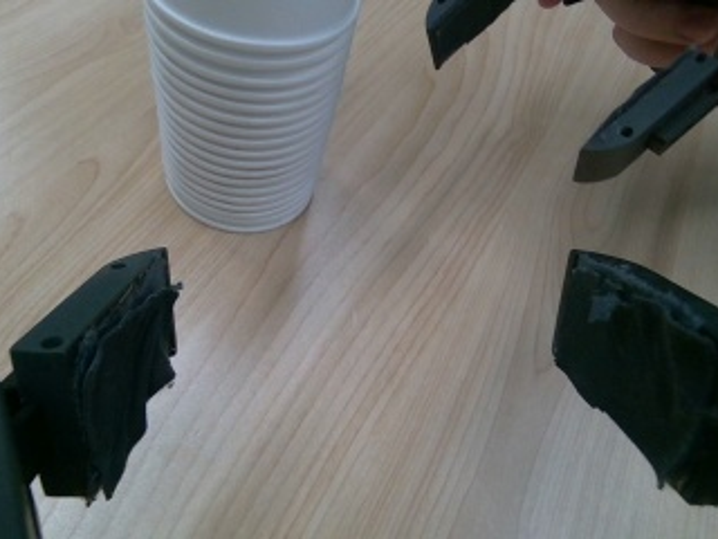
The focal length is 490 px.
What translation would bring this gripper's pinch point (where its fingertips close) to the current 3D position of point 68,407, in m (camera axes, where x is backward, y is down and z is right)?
(0.048, 0.017, -0.040)

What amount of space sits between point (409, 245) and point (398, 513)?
116mm

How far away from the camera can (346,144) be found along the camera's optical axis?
0.860 ft

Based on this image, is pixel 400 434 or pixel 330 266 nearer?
pixel 400 434

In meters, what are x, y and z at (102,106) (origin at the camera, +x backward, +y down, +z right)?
(-0.237, -0.083, -0.131)

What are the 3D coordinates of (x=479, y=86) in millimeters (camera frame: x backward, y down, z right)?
(-316, -116, 75)

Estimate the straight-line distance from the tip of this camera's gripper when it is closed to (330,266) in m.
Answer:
0.109

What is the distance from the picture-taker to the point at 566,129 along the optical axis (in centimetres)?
31.3

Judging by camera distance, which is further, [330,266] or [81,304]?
[330,266]

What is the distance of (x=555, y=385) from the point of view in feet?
0.709

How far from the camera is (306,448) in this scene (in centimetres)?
17.7

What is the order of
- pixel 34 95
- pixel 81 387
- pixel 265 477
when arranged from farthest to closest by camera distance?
1. pixel 34 95
2. pixel 265 477
3. pixel 81 387

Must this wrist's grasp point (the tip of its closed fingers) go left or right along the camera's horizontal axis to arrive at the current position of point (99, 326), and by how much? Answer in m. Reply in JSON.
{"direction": "left", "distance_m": 0.039}

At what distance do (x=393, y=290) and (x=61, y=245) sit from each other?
0.472ft

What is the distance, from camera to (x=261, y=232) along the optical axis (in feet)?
0.724

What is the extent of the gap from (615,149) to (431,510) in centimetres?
13.3

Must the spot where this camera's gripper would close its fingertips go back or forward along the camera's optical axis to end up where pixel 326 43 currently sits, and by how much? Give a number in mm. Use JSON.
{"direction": "forward", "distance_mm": 40}

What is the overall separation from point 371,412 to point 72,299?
0.136 metres

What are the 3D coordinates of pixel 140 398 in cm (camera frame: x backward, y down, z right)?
(-8.0, 2.2, -3.7)

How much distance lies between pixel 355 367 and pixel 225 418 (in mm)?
55

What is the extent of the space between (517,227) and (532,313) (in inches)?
1.93

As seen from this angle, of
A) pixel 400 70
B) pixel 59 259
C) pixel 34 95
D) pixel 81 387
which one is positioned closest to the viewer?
pixel 81 387

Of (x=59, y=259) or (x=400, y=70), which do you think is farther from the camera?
(x=400, y=70)

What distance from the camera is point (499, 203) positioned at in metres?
0.265

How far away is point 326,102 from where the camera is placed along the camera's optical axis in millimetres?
178

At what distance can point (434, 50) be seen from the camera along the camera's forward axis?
7.17 inches

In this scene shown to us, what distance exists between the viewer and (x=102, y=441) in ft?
0.228
